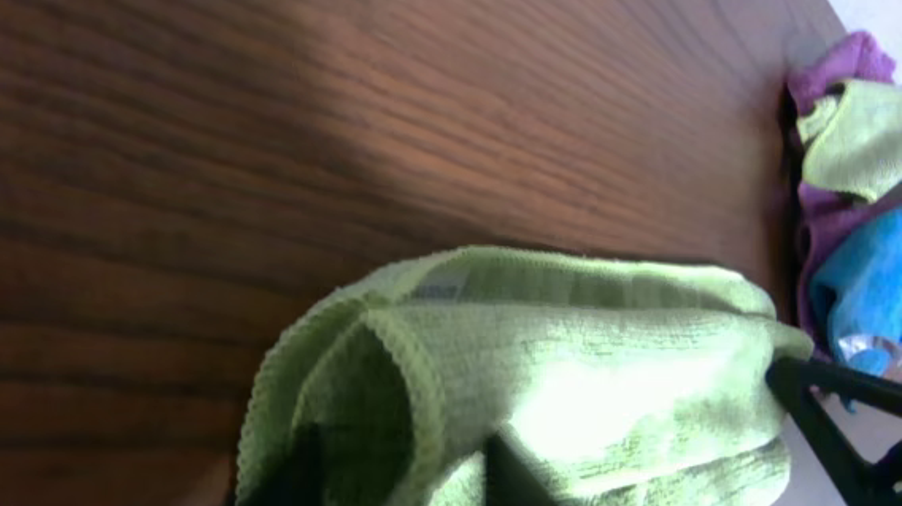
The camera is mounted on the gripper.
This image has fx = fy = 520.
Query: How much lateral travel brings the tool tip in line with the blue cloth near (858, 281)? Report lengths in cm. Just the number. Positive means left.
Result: -28.4
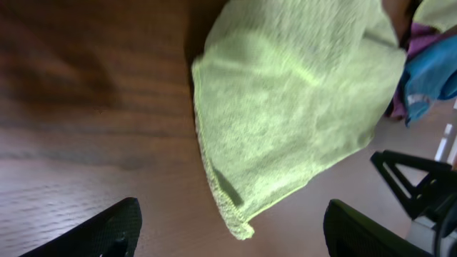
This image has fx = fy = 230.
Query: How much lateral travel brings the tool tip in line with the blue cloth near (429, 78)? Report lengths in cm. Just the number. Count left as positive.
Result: -28.4
